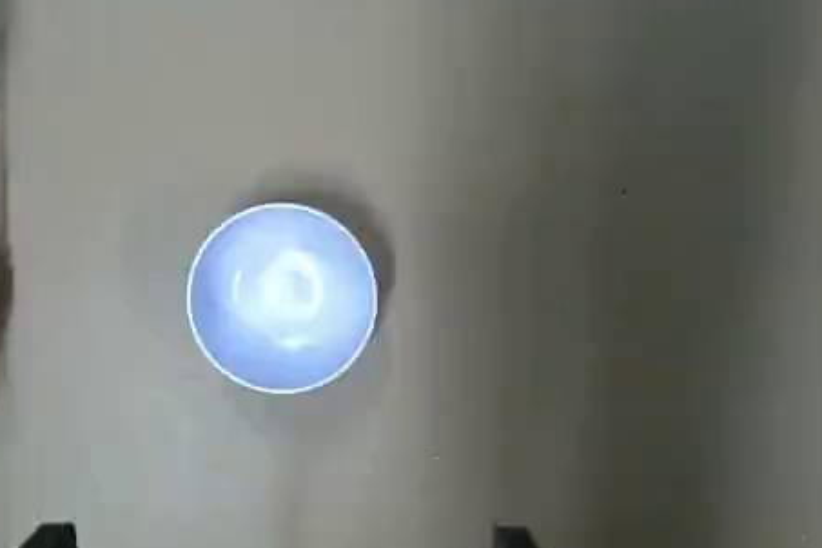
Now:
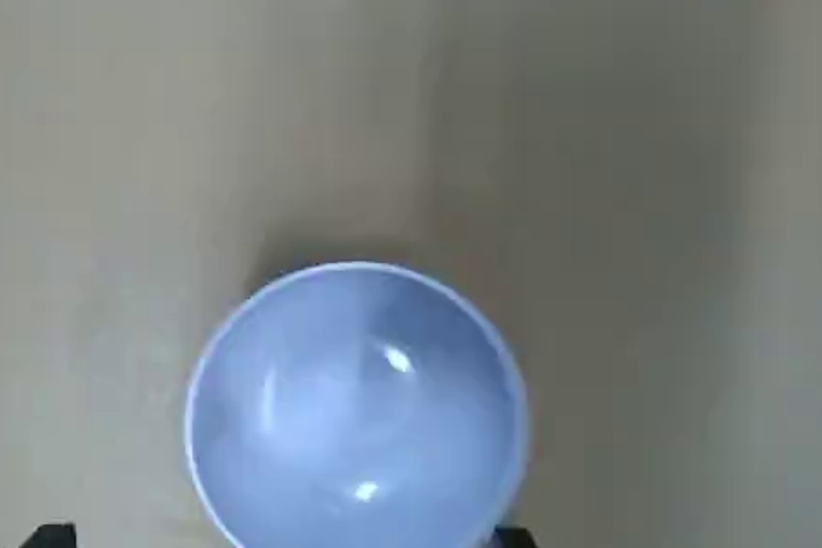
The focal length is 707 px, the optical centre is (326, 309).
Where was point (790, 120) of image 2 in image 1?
[543, 112]
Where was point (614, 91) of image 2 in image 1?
[435, 99]
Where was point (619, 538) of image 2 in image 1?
[454, 369]
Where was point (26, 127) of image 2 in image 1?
[92, 133]
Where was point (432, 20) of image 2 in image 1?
[326, 62]
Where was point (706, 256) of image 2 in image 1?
[497, 195]
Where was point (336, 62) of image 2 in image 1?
[271, 88]
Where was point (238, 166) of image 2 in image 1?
[216, 151]
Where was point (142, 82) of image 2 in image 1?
[158, 105]
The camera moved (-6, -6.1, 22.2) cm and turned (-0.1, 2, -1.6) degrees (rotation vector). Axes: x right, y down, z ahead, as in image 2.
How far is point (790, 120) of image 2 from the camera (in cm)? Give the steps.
In image 1: (543, 112)
Lens distortion: small
Corrected for the turn = (543, 112) rotated by (0.1, -2, 1.6) degrees = (522, 118)
Disparity in x = 522 - 790 = -268 px
Pixels from centre = 522 - 326 = 196 px
Depth = (focal length * move right - pixels from centre * move ahead) / disparity = (707 * (-6) - 196 * 22.2) / (-268) = (-4242 - 4351.2) / (-268) = -8593.2 / (-268) = 32.1 cm
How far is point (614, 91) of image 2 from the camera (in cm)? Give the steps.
In image 1: (435, 99)
Lens distortion: small
Corrected for the turn = (435, 99) rotated by (0.1, -2, 1.6) degrees = (416, 101)
Disparity in x = 416 - 614 = -198 px
Pixels from centre = 416 - 326 = 90 px
Depth = (focal length * move right - pixels from centre * move ahead) / disparity = (707 * (-6) - 90 * 22.2) / (-198) = (-4242 - 1998) / (-198) = -6240 / (-198) = 31.5 cm
